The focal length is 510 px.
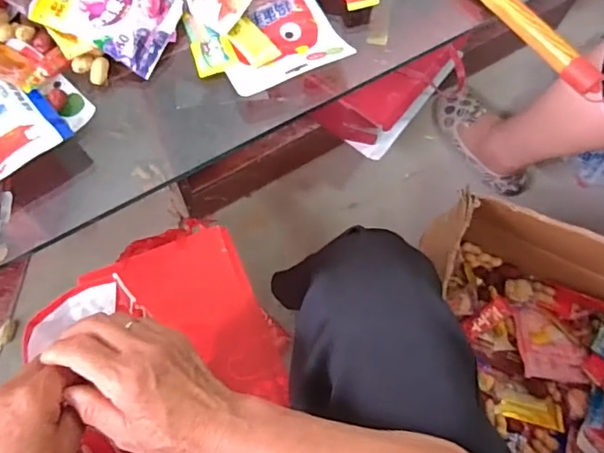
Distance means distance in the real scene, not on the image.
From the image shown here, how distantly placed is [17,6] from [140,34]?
127 millimetres

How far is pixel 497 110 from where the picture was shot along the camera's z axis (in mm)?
1056

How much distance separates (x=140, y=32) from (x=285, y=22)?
14.4cm

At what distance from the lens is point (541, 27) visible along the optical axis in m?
0.488

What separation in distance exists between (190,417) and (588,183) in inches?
36.08

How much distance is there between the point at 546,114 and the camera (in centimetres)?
77.6

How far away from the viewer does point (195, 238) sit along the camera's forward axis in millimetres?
695

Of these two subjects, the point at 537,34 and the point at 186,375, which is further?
the point at 537,34

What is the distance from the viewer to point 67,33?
1.495 feet

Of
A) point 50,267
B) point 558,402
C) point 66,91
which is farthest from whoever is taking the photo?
point 50,267

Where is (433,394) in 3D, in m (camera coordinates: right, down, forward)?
(0.095, 0.118, 0.387)

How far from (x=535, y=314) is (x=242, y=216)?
0.514m

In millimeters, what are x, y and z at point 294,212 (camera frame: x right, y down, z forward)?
(-15, -34, 962)

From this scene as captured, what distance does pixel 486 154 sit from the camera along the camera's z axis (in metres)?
0.930

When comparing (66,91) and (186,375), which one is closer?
(186,375)

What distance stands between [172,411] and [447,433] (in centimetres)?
19.2

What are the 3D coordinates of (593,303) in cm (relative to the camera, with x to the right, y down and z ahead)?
(45.9, 11.4, 82.9)

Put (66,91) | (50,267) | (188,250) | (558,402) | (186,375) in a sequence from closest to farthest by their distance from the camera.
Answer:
(186,375) → (66,91) → (188,250) → (558,402) → (50,267)

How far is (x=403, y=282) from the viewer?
1.301 feet

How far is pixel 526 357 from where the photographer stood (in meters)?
0.791

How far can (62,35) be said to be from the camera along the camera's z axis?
45.6 cm

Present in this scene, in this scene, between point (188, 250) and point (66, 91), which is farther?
point (188, 250)

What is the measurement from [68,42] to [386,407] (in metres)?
0.417
